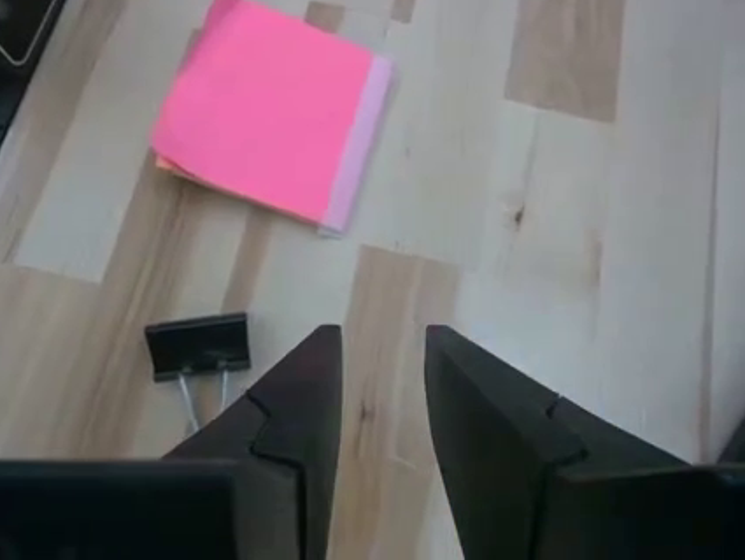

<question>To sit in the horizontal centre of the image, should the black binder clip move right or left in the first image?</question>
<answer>right</answer>
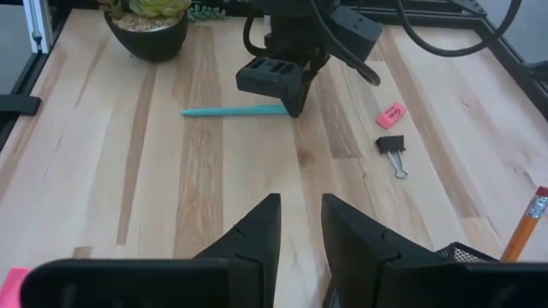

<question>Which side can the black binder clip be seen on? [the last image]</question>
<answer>right</answer>
